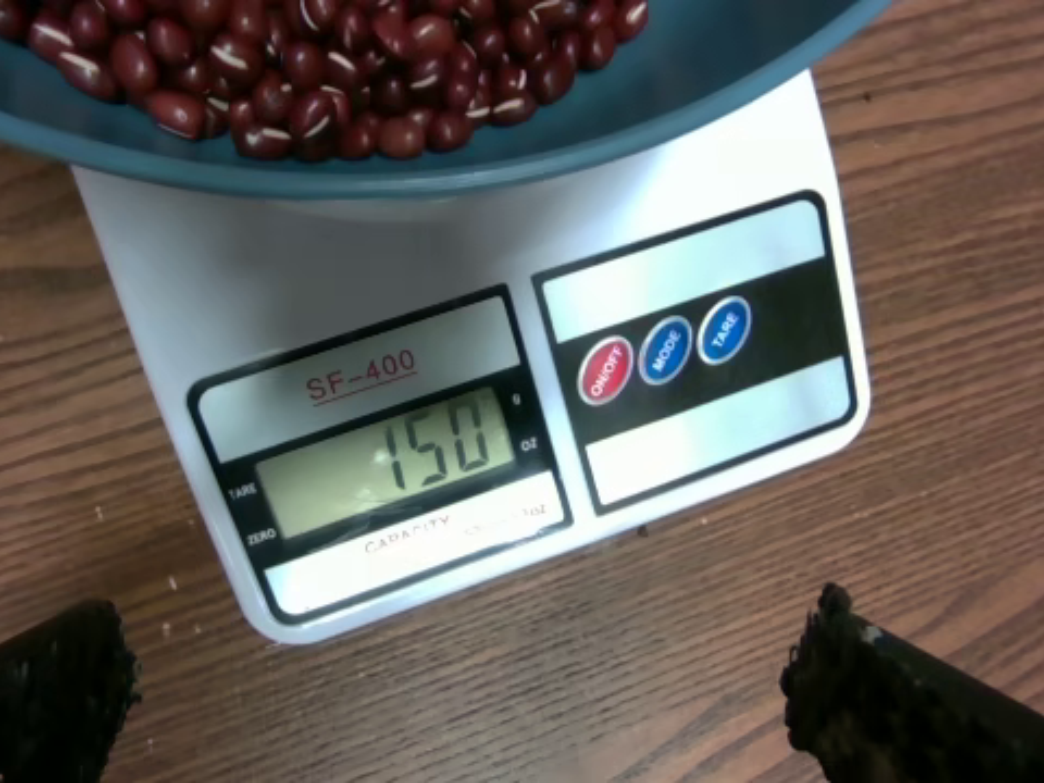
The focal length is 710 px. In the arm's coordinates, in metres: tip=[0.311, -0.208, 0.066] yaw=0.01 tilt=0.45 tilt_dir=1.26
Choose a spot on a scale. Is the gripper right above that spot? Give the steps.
Scale: pixel (470, 377)
Going straight down, the gripper lands at: (433, 539)
Error right in the image ≈ 0.007 m
Error up in the image ≈ 0.035 m
Image right, in the arm's axes = (cos(yaw), sin(yaw)) = (cos(0.01), sin(0.01)) = (1.000, 0.010)
Image up, in the arm's axes = (-sin(yaw), cos(yaw)) = (-0.010, 1.000)
Move = error right × image right + error up × image up = 0.007 × (1.000, 0.010) + 0.035 × (-0.010, 1.000) = (0.007, 0.035) m
New position = tip + move = (0.311, -0.208) + (0.007, 0.035) = (0.318, -0.173) m
Length of the move = √(0.007² + 0.035²) = 0.036 m
Lined up (within 0.02 m)? 0.036 ≥ 0.02, so no
